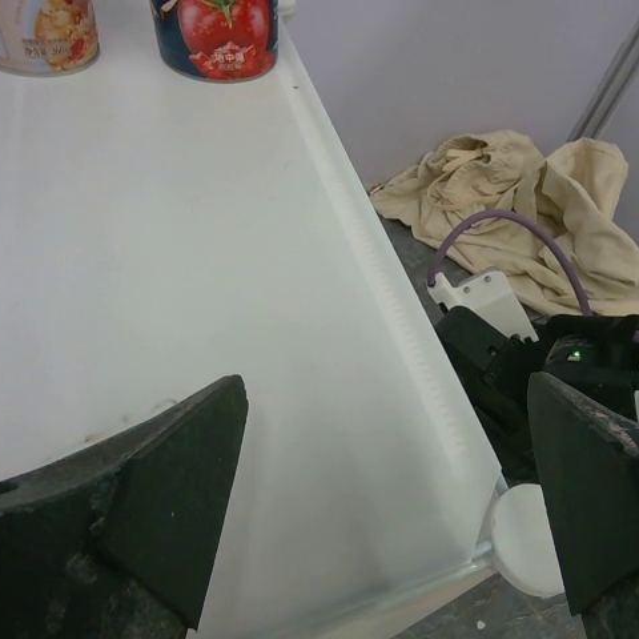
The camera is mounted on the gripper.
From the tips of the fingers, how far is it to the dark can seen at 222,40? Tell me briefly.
I estimate 24.5 centimetres.
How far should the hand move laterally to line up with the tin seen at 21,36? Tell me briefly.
18.3 centimetres to the left to line up with the tin seen at 21,36.
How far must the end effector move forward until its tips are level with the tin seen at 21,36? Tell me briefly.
I'd say 19.6 centimetres.
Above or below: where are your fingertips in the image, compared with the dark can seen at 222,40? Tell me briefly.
The fingertips appear below the dark can seen at 222,40 in the image.
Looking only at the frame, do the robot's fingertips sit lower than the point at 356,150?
Yes.
